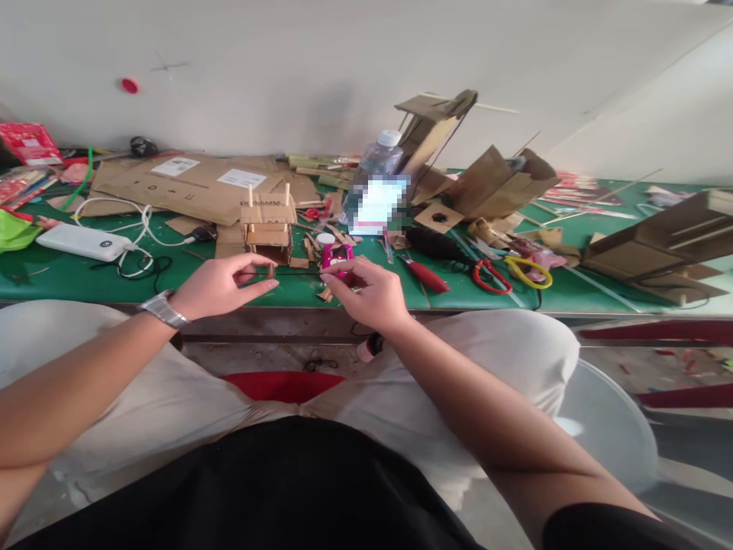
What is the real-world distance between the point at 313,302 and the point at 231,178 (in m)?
0.460

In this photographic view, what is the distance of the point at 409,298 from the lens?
0.481m

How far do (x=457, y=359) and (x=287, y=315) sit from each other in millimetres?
879

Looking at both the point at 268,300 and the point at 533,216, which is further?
the point at 533,216

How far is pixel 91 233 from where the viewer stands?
1.033 ft

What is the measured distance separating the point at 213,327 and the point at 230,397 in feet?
2.429

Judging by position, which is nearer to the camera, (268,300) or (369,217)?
(268,300)

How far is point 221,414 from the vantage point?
320mm

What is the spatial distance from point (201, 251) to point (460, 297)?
512 millimetres

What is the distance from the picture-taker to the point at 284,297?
1.285 ft

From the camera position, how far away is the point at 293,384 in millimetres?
558

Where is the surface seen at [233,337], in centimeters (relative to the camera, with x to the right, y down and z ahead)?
(-55.4, 35.8, 91.9)

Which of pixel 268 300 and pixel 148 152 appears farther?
pixel 148 152

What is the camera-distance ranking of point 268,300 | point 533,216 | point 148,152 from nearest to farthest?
1. point 268,300
2. point 148,152
3. point 533,216

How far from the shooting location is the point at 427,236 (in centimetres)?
53.1

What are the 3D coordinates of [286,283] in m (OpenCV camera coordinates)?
(-0.142, 0.020, 0.420)

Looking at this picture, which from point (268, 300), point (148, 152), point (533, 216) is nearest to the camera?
point (268, 300)

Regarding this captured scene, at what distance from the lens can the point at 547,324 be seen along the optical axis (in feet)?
1.422

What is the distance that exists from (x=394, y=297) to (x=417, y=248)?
0.276 meters

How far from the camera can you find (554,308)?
0.581m

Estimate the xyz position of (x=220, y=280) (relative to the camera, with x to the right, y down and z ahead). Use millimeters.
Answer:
(-174, 10, 256)

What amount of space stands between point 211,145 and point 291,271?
58.4cm

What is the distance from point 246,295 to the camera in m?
0.272
